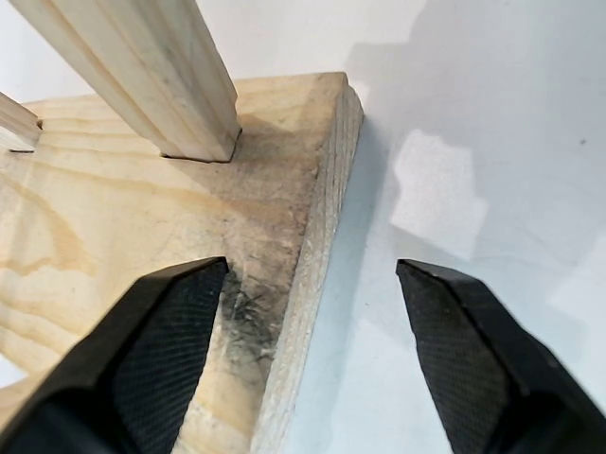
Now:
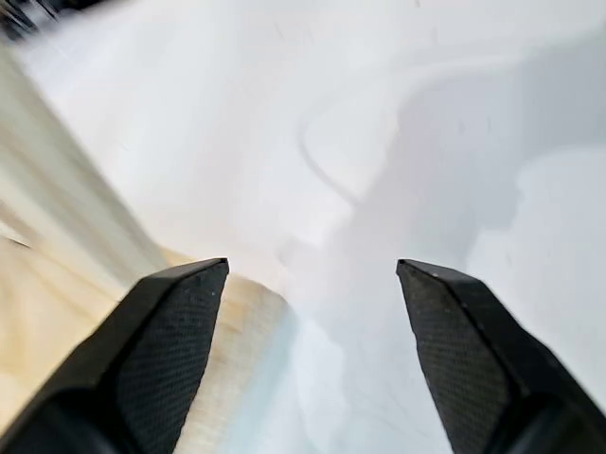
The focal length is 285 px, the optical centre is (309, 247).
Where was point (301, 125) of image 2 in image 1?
out of view
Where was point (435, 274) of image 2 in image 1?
on the gripper
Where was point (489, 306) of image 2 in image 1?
on the gripper
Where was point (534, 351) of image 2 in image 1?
on the gripper
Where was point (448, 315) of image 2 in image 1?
on the gripper
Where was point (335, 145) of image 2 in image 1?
out of view
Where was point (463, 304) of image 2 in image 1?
on the gripper
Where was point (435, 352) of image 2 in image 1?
on the gripper
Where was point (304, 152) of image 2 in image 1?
out of view
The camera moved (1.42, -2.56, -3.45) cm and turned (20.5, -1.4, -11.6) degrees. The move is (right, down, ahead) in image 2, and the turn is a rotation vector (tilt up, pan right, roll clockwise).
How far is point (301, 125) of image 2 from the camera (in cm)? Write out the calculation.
Same point in image 1: out of view, so can't triangulate
Estimated depth ~ 21.3 cm
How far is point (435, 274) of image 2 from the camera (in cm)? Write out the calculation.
Same point in image 1: it moves with the camera, so can't triangulate
Estimated depth ~ 7.6 cm
